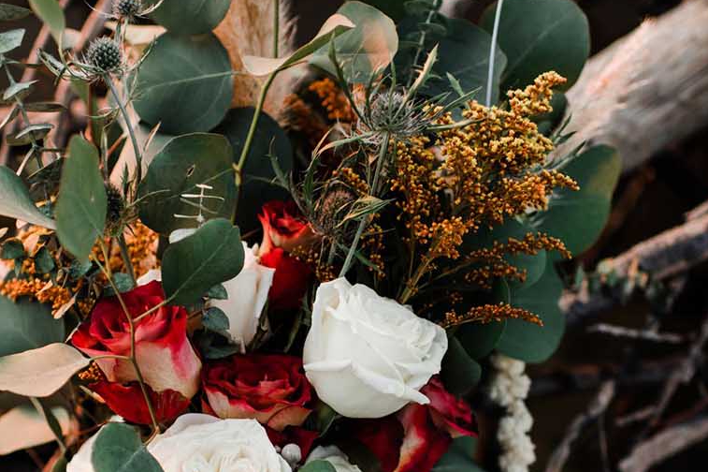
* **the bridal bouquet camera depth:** 569 mm
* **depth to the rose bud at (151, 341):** 537 mm
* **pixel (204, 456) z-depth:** 538 mm
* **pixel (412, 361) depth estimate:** 534 mm
